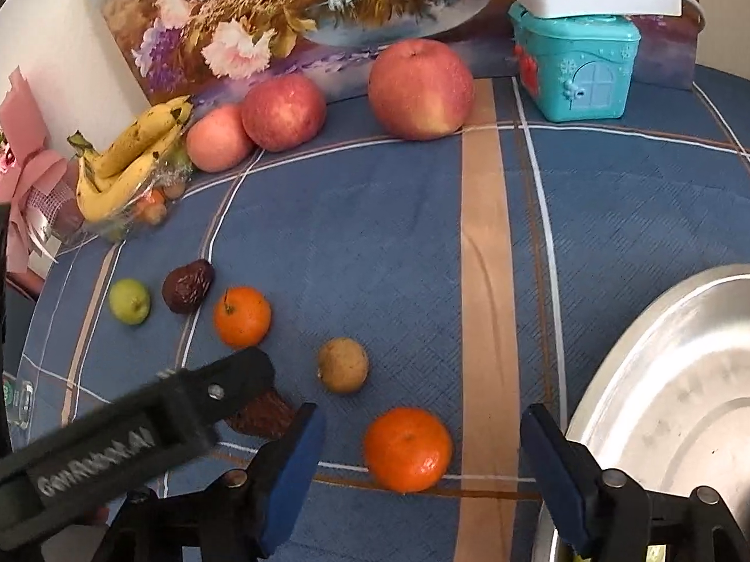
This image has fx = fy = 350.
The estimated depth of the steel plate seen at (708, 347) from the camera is 13.0 centimetres.
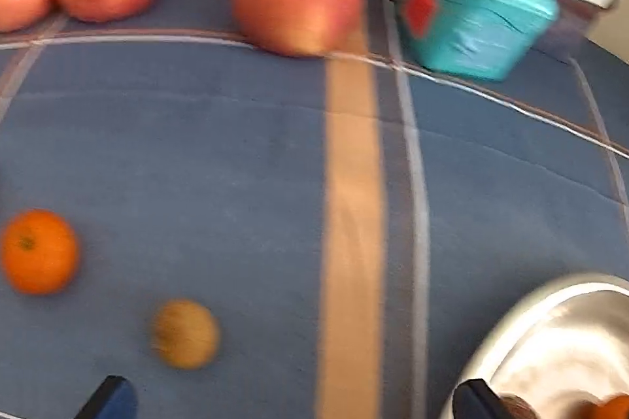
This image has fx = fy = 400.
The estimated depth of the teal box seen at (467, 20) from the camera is 18.9 centimetres.
